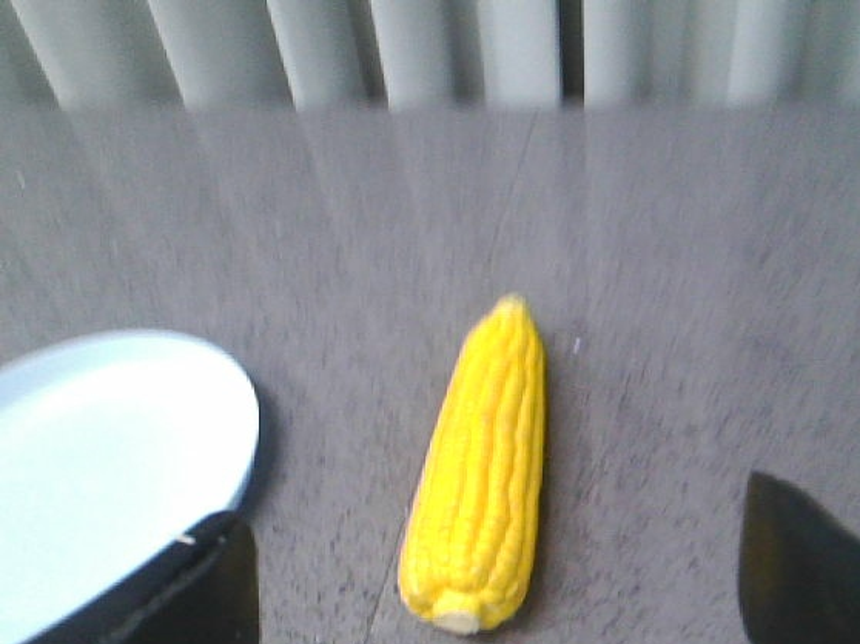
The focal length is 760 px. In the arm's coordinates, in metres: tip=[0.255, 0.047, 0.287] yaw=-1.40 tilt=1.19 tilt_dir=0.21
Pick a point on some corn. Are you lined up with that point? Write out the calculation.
Corn: at (467, 553)
Going straight down, the gripper lands: below the image
Gap right in the image: about -0.030 m
Gap up in the image: about 0.087 m
Image right, in the arm's axes = (cos(yaw), sin(yaw)) = (cos(-1.40), sin(-1.40)) = (0.170, -0.985)
Image up, in the arm's axes = (-sin(yaw), cos(yaw)) = (0.985, 0.170)
Move = gap right * image right + gap up * image up = -0.030 * (0.170, -0.985) + 0.087 * (0.985, 0.170) = (0.081, 0.044) m
Target = tip + move = (0.255, 0.047) + (0.081, 0.044) = (0.336, 0.091) m
Length of the move = sqrt(0.081^2 + 0.044^2) = 0.092 m
Lined up (within 0.02 m)? 0.092 >= 0.02, so no
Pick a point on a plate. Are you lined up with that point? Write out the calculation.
Plate: at (128, 427)
Going straight down, the gripper lands: below the image
Gap right in the image: about -0.216 m
Gap up in the image: about 0.204 m
Image right, in the arm's axes = (cos(yaw), sin(yaw)) = (cos(-1.40), sin(-1.40)) = (0.170, -0.985)
Image up, in the arm's axes = (-sin(yaw), cos(yaw)) = (0.985, 0.170)
Move = gap right * image right + gap up * image up = -0.216 * (0.170, -0.985) + 0.204 * (0.985, 0.170) = (0.164, 0.247) m
Target = tip + move = (0.255, 0.047) + (0.164, 0.247) = (0.419, 0.294) m
Length of the move = sqrt(0.164^2 + 0.247^2) = 0.296 m
Lined up (within 0.02 m)? 0.296 >= 0.02, so no
